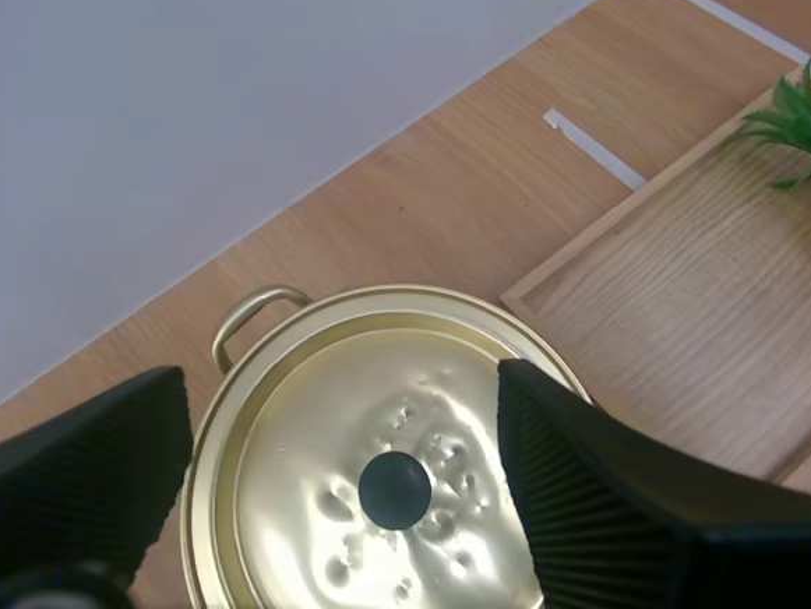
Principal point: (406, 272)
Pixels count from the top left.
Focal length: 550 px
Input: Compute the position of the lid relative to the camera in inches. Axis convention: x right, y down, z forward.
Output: (-0.9, 3.3, 8.4)
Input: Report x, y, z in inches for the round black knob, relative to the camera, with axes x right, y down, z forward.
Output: (-0.2, 2.9, 7.5)
